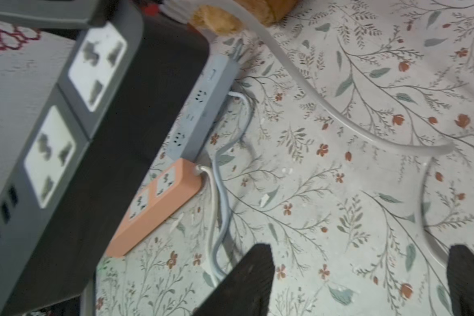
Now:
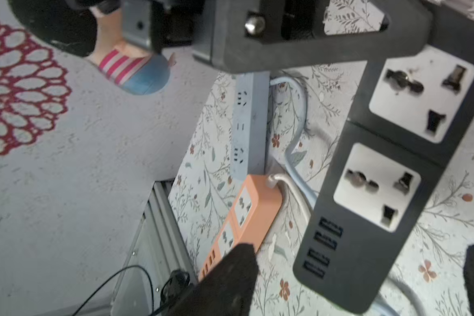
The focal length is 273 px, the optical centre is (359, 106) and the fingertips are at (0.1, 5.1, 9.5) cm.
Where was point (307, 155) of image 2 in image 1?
[233, 161]
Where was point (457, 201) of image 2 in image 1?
[317, 230]
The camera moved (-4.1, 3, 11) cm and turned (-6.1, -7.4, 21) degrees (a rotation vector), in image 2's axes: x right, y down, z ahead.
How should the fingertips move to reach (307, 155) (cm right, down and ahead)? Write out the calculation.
Match in image 1: (233, 161)
Lens distortion: small, but non-square pixels can throw off triangulation
Depth by eye ≈ 32.9 cm
Right of the camera ≈ -6.3 cm
Down from the camera ≈ 5.6 cm
From the fingertips = (right, down, depth) - fingertips = (-6.3, 5.6, 32.9) - (0.1, 5.1, 9.5) = (-6.4, 0.5, 23.4) cm
If I closed now, would that point be between the fingertips? no
